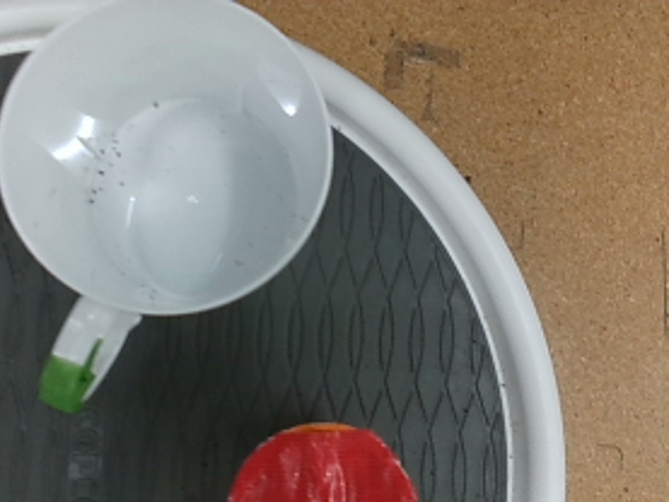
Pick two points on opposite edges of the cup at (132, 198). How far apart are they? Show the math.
Real span ≈ 7.0 cm
Endpoints: (14, 222), (331, 158)
Span in pixels = √((331 - 14)² + (222 - 158)²) = 323 px
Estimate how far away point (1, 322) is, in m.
0.237
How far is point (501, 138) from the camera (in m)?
0.435
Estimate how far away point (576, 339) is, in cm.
42.6
